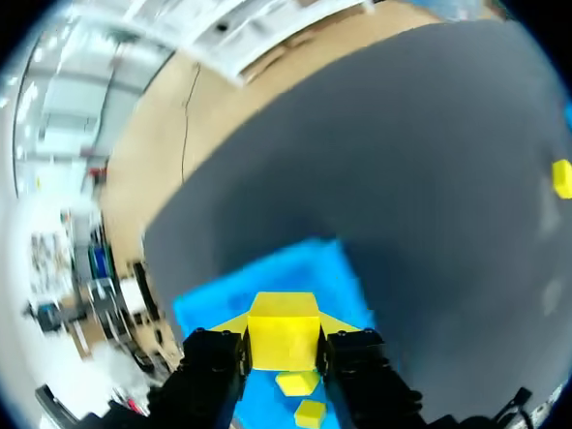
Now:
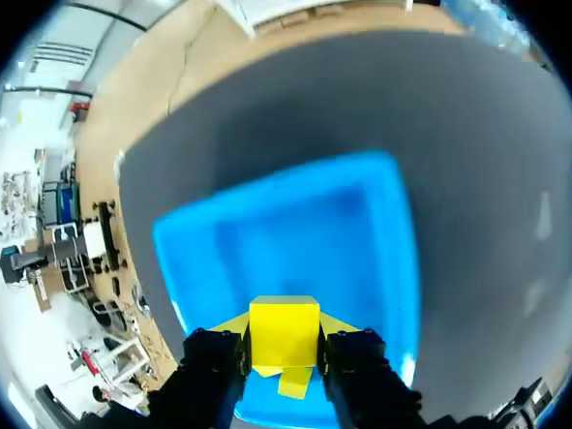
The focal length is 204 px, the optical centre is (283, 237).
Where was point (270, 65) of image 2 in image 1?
[239, 144]
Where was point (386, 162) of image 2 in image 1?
[320, 247]
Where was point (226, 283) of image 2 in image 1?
hidden
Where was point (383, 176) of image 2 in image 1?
[320, 260]
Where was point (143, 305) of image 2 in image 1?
hidden
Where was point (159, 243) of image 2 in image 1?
[180, 317]
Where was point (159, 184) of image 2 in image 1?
[177, 260]
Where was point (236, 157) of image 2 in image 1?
[230, 237]
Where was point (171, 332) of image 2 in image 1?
hidden
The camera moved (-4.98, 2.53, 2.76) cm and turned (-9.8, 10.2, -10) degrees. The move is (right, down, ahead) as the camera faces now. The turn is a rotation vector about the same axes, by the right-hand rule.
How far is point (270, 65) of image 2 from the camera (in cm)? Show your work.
Match in image 1: (239, 144)
Lens distortion: too large to triangulate
Depth by eye ≈ 15.4 cm
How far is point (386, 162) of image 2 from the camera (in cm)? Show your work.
Match in image 1: (320, 247)
Lens distortion: too large to triangulate
Depth by eye ≈ 8.7 cm
